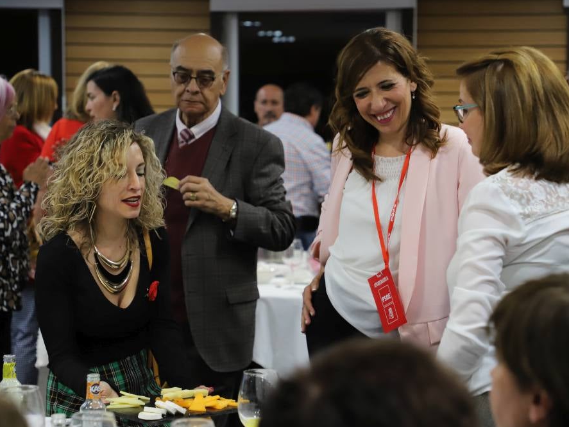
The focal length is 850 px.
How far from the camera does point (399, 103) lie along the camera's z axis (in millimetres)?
2506

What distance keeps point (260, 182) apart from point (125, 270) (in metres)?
0.83

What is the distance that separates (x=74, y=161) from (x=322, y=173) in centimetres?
394

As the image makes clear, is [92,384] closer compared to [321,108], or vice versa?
[92,384]

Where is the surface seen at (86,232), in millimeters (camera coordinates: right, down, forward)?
(-607, 57, 2629)

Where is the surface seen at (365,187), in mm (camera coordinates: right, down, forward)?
(247, -78, 2560)

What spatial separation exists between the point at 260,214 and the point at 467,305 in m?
1.43

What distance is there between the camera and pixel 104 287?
2.57 metres

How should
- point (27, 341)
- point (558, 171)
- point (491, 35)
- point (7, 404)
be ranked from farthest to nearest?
point (491, 35) > point (27, 341) > point (558, 171) > point (7, 404)

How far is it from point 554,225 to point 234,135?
1680 millimetres

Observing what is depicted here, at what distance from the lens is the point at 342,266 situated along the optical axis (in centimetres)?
254

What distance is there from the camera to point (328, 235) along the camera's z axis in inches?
105

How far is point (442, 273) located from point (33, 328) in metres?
3.26

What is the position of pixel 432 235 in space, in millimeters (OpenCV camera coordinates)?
(406, 62, 2321)

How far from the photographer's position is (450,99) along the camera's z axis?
7485mm

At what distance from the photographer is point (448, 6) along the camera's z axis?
293 inches

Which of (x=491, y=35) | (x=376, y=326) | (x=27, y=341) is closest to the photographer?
(x=376, y=326)

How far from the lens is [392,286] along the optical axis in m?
2.33

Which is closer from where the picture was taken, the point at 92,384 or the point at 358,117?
the point at 92,384

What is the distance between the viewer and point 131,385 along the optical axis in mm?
2524

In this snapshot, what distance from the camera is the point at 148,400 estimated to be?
2060 mm

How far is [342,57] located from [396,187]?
431 mm

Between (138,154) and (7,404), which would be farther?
(138,154)
